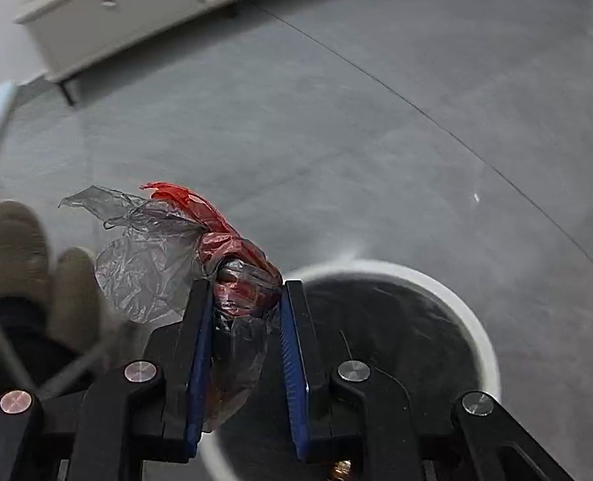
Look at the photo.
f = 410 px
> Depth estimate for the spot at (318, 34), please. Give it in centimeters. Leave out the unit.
122.0
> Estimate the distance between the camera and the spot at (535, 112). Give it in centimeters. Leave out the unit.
81.6
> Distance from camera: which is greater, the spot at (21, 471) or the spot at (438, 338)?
spot at (438, 338)
